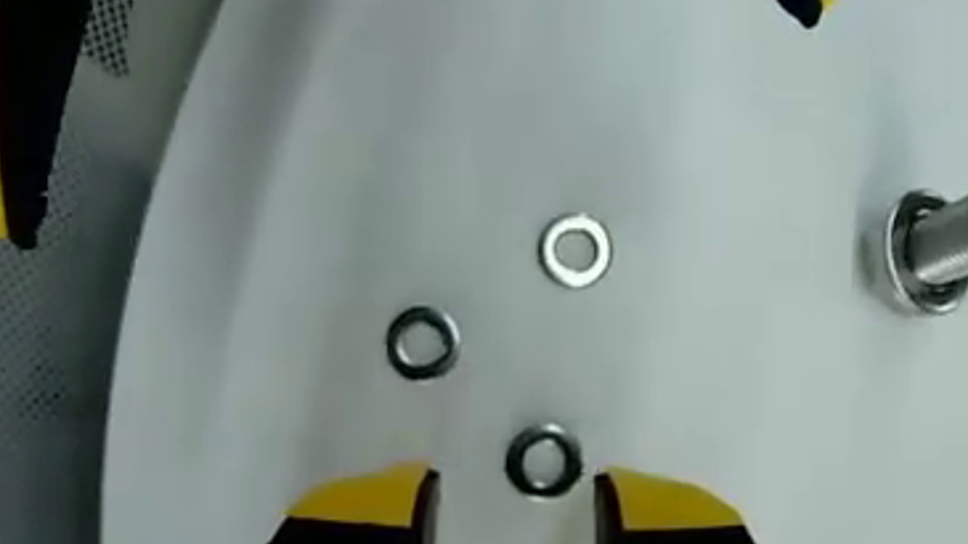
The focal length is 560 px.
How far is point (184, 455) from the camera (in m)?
0.135
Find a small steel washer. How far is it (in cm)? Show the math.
Location: (423, 317)
Endpoints: (416, 306), (430, 379)
Apparent size = √((430 − 416)² + (379 − 306)²) = 74 px
Physical size ≈ 1.9 cm
Depth = focal length × physical size ÷ apparent size = 560 × 1.9 ÷ 74 = 14.4 cm
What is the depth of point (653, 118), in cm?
15.3
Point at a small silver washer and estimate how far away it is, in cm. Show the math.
Location: (574, 224)
Endpoints: (539, 250), (611, 250)
Apparent size = 611 − 539 = 72 px
Physical size ≈ 1.9 cm
Depth = focal length × physical size ÷ apparent size = 560 × 1.9 ÷ 72 = 14.8 cm
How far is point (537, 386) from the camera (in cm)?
13.6
